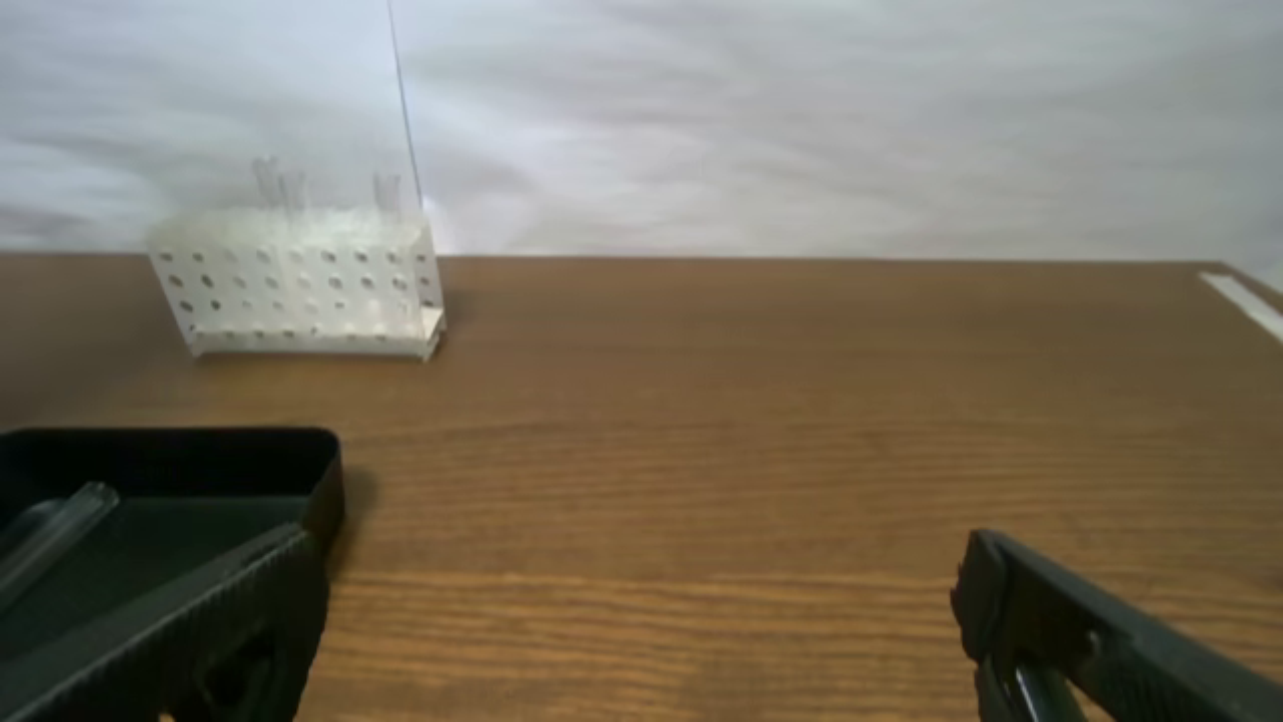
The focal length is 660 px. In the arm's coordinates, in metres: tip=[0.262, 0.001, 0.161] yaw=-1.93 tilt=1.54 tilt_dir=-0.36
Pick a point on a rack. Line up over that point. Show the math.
Rack: pixel (303, 293)
Spot straight below the gripper: below the picture
Offset right in the picture ≈ -0.240 m
Offset up in the picture ≈ 0.350 m
Picture right, in the arm's axes = (cos(yaw), sin(yaw)) = (cos(-1.93), sin(-1.93)) = (-0.352, -0.936)
Picture up, in the arm's axes = (-sin(yaw), cos(yaw)) = (0.936, -0.352)
Move = offset right · picture right + offset up · picture up = -0.240 · (-0.352, -0.936) + 0.350 · (0.936, -0.352) = (0.412, 0.101) m
Goal = tip + move = (0.262, 0.001) + (0.412, 0.101) = (0.674, 0.102) m
Length of the move = √(0.412² + 0.101²) = 0.424 m
Lined up before moving (within 0.02 m)? 0.424 ≥ 0.02, so no
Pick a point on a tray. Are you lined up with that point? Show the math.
Tray: pixel (243, 482)
Spot straight below the gripper: below the picture
Offset right in the picture ≈ -0.214 m
Offset up in the picture ≈ 0.198 m
Picture right, in the arm's axes = (cos(yaw), sin(yaw)) = (cos(-1.93), sin(-1.93)) = (-0.352, -0.936)
Picture up, in the arm's axes = (-sin(yaw), cos(yaw)) = (0.936, -0.352)
Move = offset right · picture right + offset up · picture up = -0.214 · (-0.352, -0.936) + 0.198 · (0.936, -0.352) = (0.261, 0.131) m
Goal = tip + move = (0.262, 0.001) + (0.261, 0.131) = (0.523, 0.132) m
Length of the move = √(0.261² + 0.131²) = 0.292 m
Lined up (within 0.02 m)? 0.292 ≥ 0.02, so no
